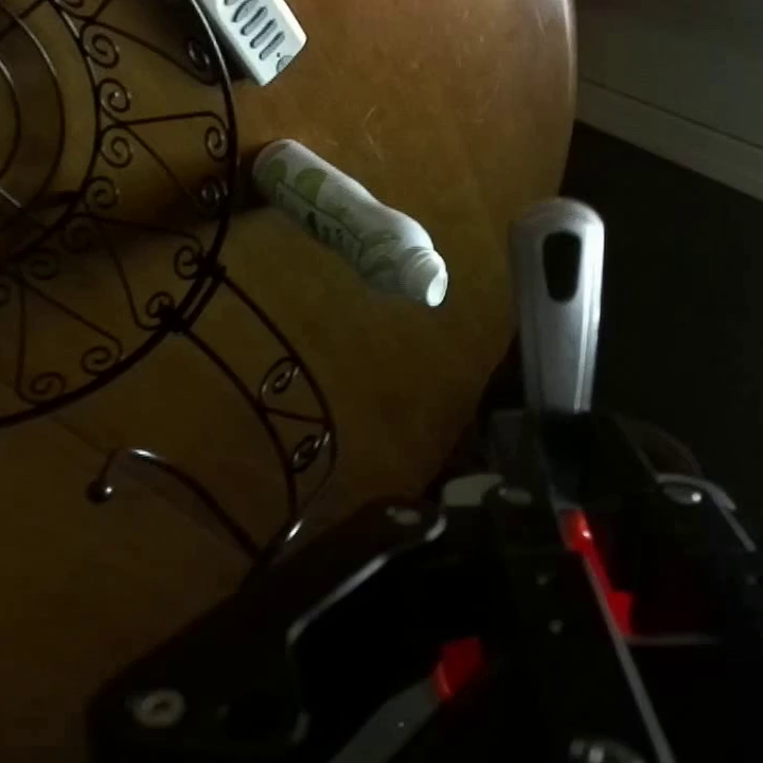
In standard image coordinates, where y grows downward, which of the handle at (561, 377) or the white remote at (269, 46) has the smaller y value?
The white remote.
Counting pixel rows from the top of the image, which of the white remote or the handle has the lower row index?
The white remote.
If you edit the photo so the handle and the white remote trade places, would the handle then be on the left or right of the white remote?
Left.
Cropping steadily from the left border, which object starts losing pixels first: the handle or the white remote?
The white remote.
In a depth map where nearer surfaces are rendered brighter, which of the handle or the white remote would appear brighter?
The handle.
